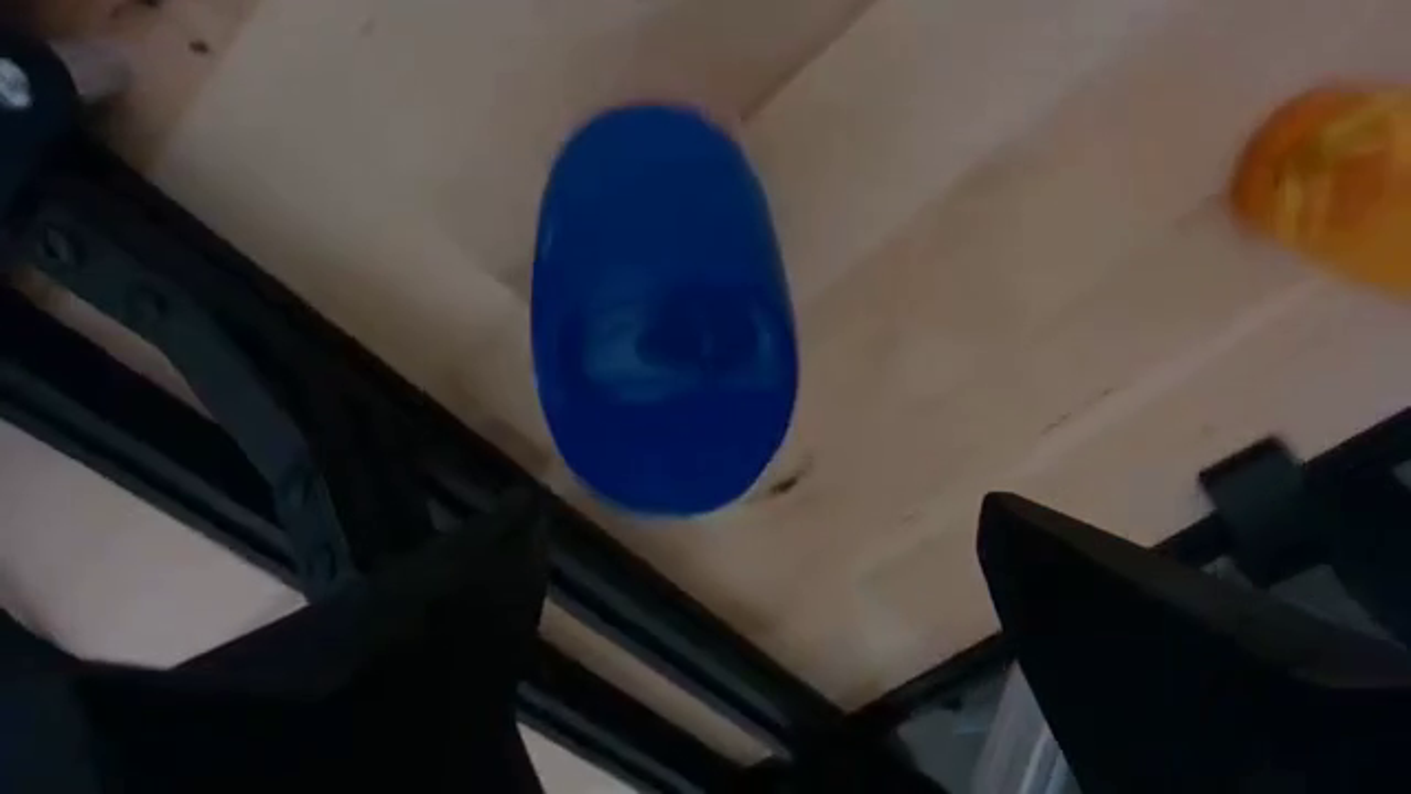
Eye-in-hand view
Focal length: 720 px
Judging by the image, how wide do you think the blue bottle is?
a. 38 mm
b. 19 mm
a.
